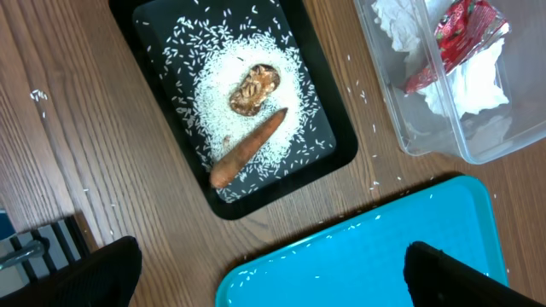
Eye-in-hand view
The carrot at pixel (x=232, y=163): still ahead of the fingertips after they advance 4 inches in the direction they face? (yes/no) Yes
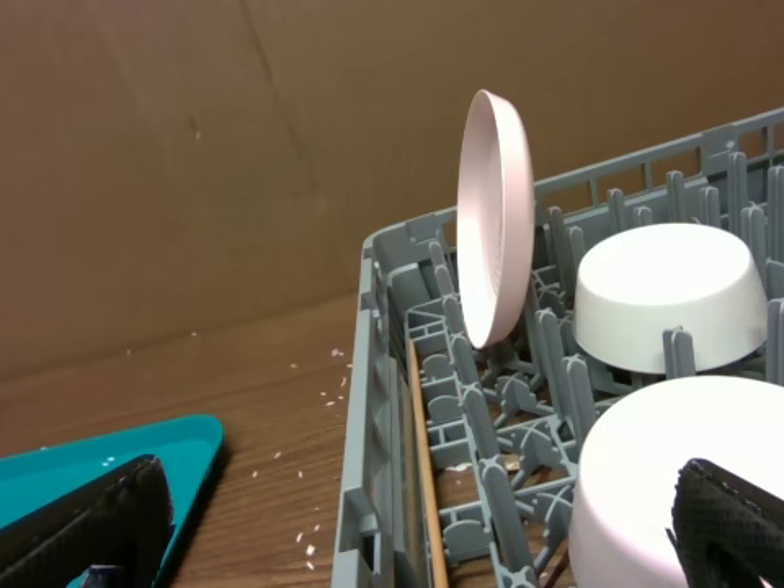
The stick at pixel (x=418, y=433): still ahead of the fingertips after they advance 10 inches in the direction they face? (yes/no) No
